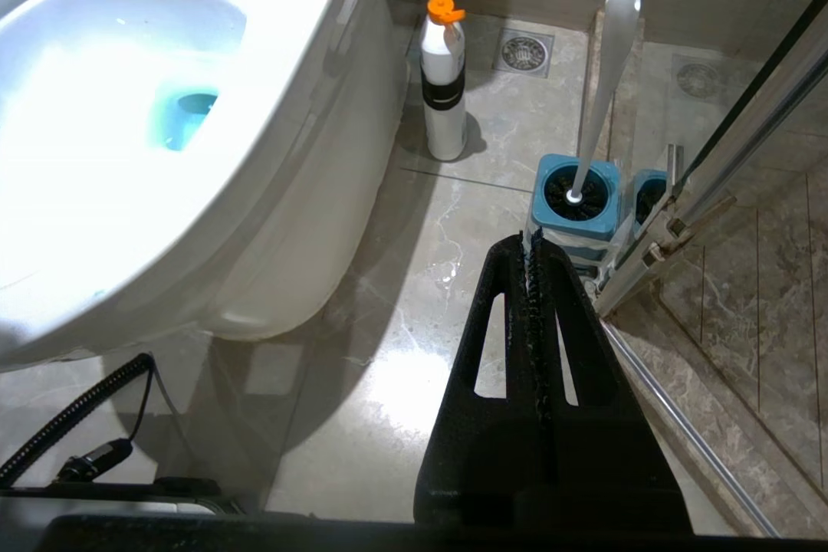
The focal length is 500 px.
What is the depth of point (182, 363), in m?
0.702
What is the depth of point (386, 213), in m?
0.780
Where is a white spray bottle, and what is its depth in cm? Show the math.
Location: (445, 110)
Endpoints: (421, 80), (463, 80)
Size in the image = 463 − 421 = 42 px
True size ≈ 5.6 cm
Distance = focal length × true size / size in the image = 500 × 5.6 / 42 = 66.7 cm
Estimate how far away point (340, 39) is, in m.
0.431
